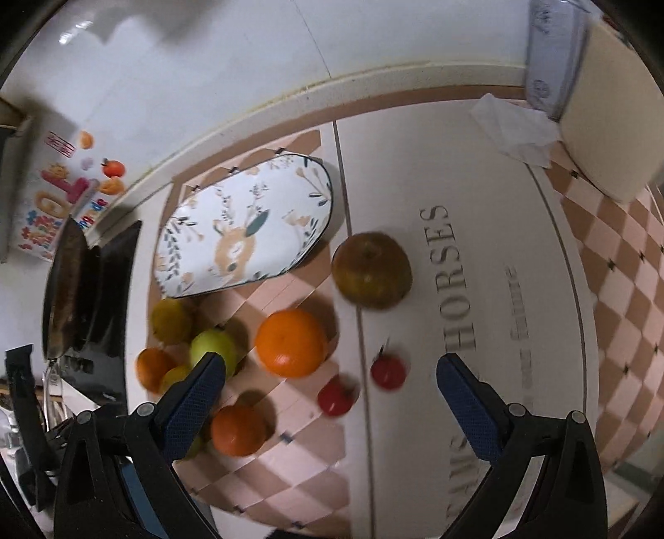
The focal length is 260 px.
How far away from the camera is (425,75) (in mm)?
244

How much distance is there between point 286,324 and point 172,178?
0.405 meters

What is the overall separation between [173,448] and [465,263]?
9.03 inches

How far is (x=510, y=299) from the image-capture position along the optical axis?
0.177m

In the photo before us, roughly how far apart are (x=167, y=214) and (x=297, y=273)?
0.991 feet

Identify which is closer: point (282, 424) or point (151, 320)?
point (282, 424)

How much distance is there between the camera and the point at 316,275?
243 mm

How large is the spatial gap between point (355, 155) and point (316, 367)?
0.228 metres

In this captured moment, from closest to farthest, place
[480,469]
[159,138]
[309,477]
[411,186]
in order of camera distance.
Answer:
[480,469]
[309,477]
[411,186]
[159,138]

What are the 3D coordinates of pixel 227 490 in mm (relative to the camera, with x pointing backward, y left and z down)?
(-209, 121, 246)

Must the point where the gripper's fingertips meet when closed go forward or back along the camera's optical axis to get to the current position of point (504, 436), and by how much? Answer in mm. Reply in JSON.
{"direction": "back", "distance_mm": 77}

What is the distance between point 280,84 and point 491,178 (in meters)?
0.292

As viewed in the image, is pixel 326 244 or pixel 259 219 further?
pixel 259 219

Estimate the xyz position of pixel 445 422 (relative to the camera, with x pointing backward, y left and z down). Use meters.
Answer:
(-0.170, -0.094, 0.114)

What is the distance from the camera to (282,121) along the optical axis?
12.71 inches

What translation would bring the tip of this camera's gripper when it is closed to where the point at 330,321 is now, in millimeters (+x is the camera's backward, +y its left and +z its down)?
(-97, 1, -1)

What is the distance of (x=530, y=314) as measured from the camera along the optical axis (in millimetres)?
167

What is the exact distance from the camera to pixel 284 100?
288 millimetres

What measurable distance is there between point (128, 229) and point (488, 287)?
62.9 cm

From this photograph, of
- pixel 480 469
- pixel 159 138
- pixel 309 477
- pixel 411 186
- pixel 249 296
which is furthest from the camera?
pixel 159 138

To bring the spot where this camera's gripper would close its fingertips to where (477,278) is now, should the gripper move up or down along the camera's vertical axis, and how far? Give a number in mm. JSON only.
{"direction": "up", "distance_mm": 40}

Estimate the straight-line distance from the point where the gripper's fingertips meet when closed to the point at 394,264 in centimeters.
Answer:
8.5

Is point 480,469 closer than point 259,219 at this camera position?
Yes

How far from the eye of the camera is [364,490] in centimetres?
17.1

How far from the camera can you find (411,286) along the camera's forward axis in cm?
21.0

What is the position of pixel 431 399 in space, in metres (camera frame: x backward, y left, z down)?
(-0.179, -0.082, 0.094)

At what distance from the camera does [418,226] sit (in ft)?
0.728
